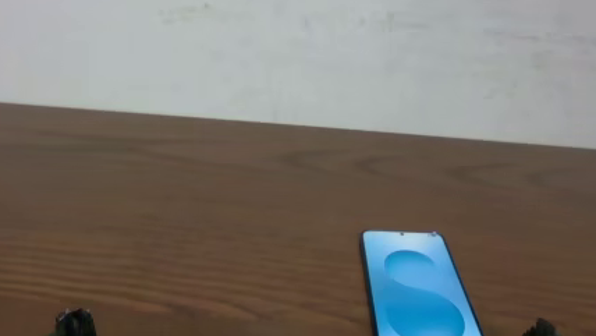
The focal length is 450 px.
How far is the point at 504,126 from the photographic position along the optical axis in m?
0.61

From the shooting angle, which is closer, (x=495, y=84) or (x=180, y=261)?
(x=180, y=261)

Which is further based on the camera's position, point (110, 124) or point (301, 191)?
point (110, 124)

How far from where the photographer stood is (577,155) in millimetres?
593

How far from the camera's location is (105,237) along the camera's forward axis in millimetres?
383

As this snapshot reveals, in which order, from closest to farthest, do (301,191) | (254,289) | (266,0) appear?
(254,289)
(301,191)
(266,0)

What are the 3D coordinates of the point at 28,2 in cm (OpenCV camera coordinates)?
(-32.6, -20.0, 56.4)

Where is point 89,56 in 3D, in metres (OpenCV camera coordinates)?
(-0.266, -0.142, 0.592)

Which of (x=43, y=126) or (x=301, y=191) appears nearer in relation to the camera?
(x=301, y=191)

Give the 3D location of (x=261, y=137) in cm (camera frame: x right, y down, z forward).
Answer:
(-4.6, -3.8, 58.1)

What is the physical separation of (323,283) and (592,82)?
0.48 meters

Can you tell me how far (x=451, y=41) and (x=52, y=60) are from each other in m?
0.51

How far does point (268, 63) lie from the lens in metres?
0.59

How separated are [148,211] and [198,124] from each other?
0.684 ft

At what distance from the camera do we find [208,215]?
1.383 feet

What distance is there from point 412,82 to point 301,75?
0.14 m

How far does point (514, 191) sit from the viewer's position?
493 millimetres

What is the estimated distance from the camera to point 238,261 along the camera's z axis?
1.198ft

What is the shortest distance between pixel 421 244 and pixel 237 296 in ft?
0.55

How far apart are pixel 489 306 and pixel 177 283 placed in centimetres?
23.7

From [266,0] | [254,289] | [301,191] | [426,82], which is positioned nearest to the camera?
[254,289]

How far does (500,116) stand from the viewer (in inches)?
23.91

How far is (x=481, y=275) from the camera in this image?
0.36 metres
